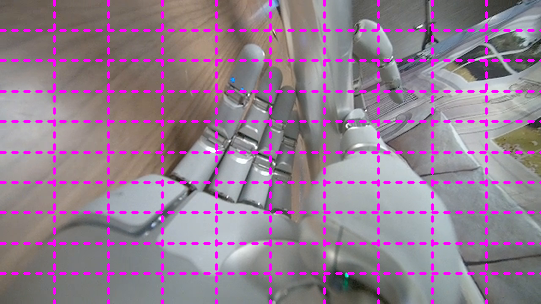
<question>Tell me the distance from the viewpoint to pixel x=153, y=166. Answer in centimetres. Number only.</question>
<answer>11.6</answer>
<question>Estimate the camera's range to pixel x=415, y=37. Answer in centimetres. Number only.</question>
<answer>164.4</answer>
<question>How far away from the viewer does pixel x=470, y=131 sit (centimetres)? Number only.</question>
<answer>51.3</answer>
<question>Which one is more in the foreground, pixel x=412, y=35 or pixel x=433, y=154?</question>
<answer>pixel x=433, y=154</answer>
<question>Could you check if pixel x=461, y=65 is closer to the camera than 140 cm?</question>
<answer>yes</answer>
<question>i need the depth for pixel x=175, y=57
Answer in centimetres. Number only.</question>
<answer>15.8</answer>
